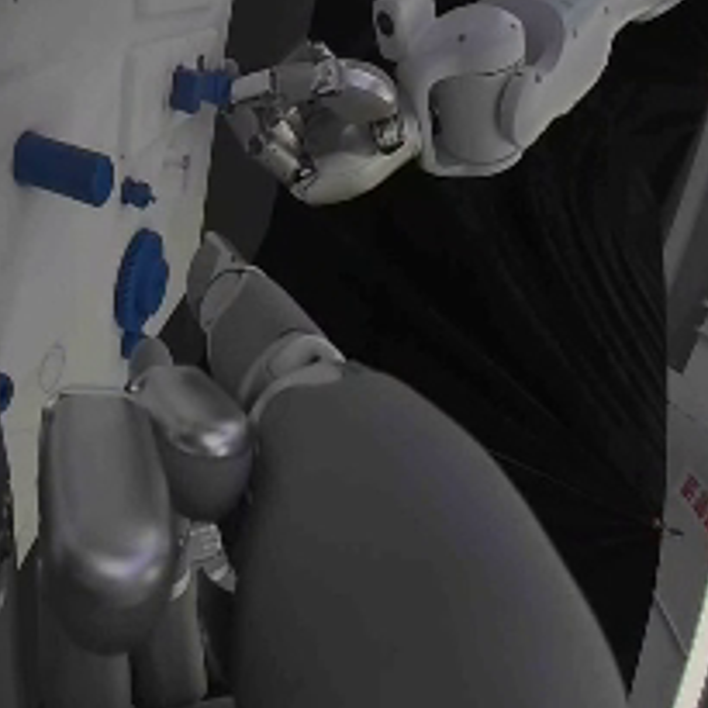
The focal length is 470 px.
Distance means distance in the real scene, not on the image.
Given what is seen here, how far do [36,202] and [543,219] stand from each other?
4.105 feet

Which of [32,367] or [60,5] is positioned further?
[32,367]

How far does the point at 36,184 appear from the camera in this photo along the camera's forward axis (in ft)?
0.453

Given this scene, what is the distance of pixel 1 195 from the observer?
5.27 inches

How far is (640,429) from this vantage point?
1184mm

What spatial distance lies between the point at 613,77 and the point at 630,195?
0.360 metres

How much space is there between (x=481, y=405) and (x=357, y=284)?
0.361 meters

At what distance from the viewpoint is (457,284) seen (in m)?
1.095

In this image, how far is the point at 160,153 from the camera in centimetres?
29.0

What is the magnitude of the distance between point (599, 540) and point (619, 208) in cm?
86.3

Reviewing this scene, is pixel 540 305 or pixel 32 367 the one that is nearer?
pixel 32 367

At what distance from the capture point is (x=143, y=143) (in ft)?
0.807

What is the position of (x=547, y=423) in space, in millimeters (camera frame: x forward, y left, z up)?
(1087, -472, -125)

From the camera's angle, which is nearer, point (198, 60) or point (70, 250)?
point (70, 250)

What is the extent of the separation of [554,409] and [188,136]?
1.014 meters

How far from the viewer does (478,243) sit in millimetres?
1118

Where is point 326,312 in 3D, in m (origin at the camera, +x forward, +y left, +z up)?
(1.036, 0.061, 0.074)

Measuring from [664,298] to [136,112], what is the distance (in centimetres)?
167.3

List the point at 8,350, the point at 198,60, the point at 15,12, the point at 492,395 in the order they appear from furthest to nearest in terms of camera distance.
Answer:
the point at 492,395 > the point at 198,60 > the point at 8,350 > the point at 15,12

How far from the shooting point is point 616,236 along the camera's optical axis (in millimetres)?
1360

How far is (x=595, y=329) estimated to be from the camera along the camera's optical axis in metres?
1.209

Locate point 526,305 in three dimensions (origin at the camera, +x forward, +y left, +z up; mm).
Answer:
(1132, -430, 100)

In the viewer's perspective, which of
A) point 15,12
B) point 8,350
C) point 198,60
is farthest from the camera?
point 198,60
